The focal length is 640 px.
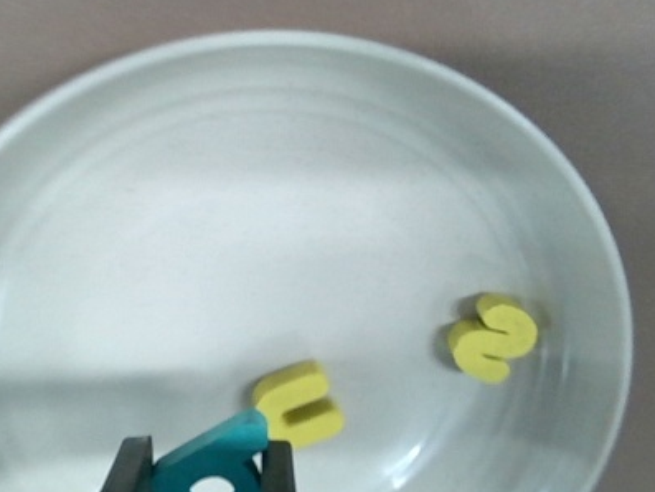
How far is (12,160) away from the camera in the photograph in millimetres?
140

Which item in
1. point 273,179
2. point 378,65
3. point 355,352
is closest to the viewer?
point 378,65

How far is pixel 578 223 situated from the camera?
0.173 meters

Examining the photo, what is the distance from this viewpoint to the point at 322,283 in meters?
0.184

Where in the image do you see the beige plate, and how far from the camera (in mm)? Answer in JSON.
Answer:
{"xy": [213, 212], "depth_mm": 171}

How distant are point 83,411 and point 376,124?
0.389ft

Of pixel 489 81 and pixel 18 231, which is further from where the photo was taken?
pixel 489 81

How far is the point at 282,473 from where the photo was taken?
14.0 centimetres

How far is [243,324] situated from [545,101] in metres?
0.104

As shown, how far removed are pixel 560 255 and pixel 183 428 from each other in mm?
120

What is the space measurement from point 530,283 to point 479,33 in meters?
0.071

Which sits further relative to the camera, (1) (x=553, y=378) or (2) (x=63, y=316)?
(1) (x=553, y=378)

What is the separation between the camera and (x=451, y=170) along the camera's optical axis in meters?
0.175

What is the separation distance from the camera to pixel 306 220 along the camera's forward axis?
0.177m

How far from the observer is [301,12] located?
0.162 metres

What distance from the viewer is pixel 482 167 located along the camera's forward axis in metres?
0.172

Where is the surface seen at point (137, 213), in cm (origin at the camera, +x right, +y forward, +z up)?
(-5.1, 16.7, 0.9)

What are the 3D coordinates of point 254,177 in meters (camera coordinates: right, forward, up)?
(-0.020, 0.170, 0.018)
